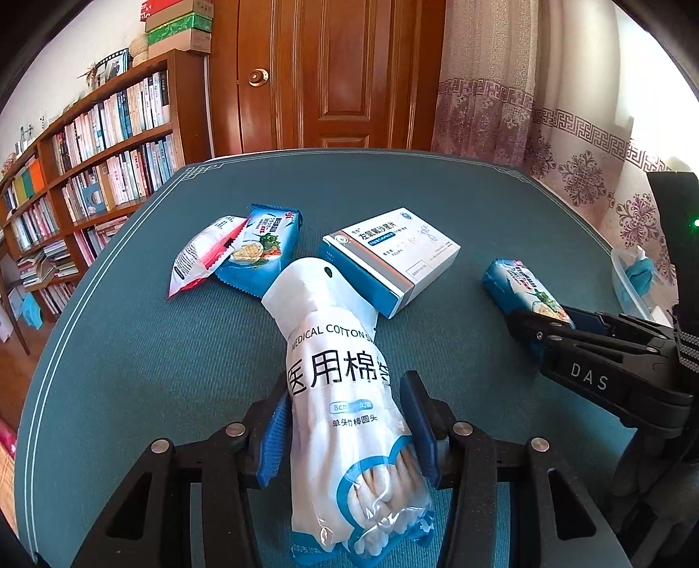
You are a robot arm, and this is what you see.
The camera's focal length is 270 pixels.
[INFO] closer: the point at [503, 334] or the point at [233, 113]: point at [503, 334]
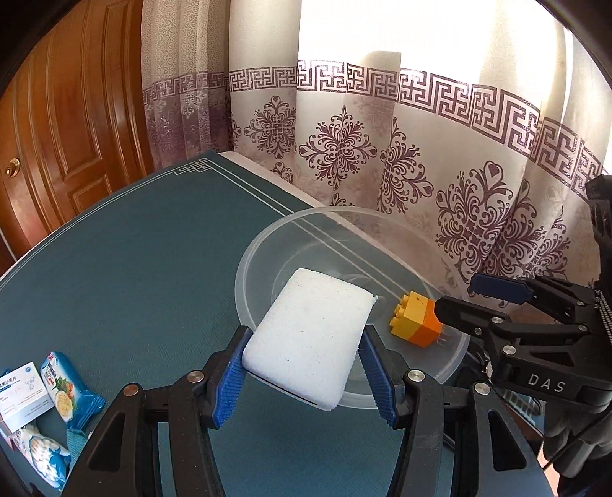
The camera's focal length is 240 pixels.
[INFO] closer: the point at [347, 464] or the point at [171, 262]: point at [347, 464]
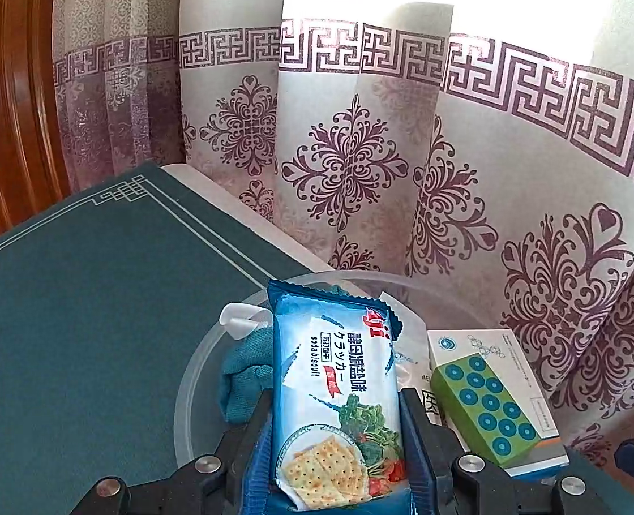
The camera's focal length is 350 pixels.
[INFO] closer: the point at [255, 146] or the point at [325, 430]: point at [325, 430]
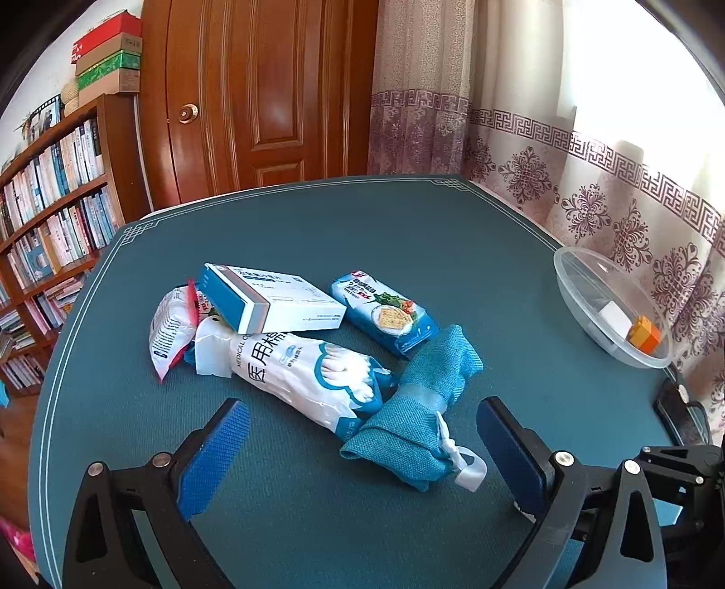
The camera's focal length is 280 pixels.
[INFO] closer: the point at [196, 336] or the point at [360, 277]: point at [196, 336]
